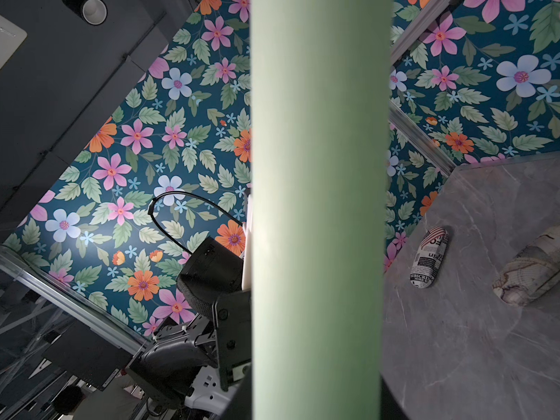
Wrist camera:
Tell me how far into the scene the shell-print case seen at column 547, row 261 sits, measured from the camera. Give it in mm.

325

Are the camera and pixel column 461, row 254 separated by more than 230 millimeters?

yes

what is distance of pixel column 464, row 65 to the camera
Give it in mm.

466

